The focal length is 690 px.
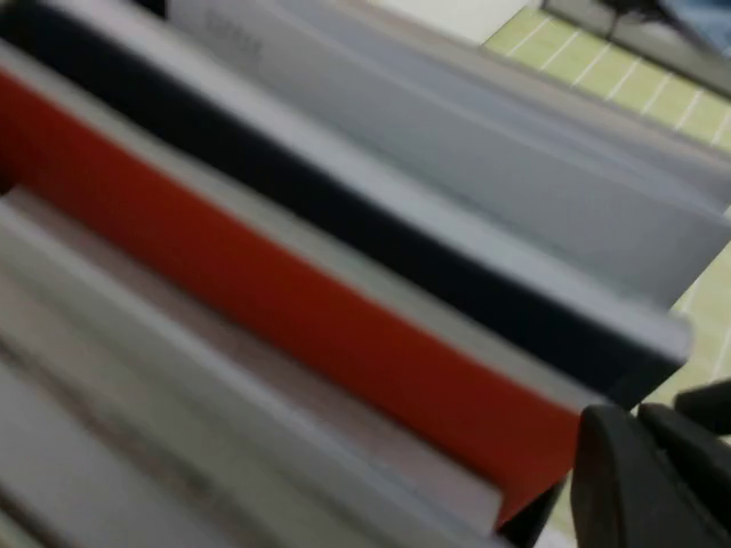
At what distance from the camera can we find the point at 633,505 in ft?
0.266

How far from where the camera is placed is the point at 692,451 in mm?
95

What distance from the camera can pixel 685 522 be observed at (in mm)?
77

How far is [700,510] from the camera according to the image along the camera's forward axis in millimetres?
80

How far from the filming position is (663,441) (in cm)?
10.0

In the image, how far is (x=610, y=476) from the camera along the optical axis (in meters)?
0.093

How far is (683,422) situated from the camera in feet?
0.342

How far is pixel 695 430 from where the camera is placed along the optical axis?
101 millimetres

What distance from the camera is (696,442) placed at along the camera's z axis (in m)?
0.098
